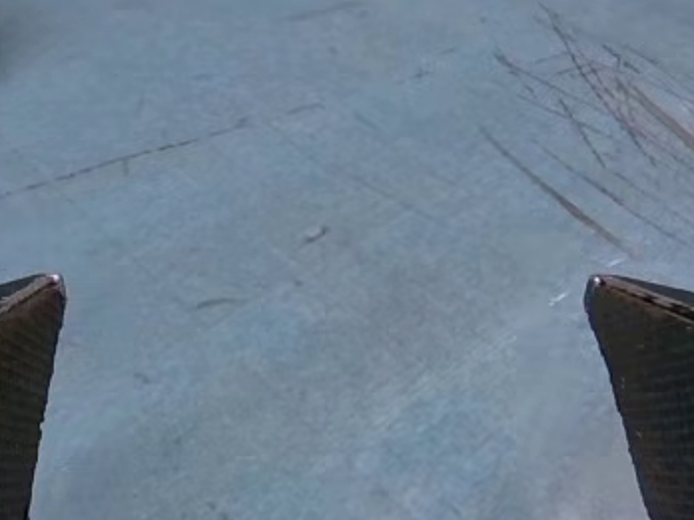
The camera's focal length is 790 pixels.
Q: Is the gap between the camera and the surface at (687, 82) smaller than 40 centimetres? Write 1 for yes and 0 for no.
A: 1
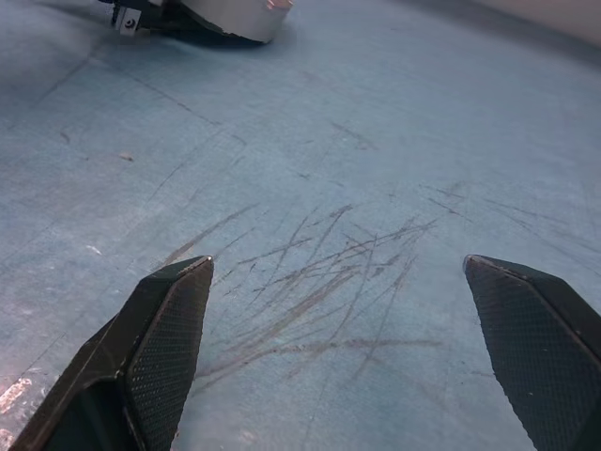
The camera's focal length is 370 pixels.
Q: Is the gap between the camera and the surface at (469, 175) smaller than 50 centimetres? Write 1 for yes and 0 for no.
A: 1
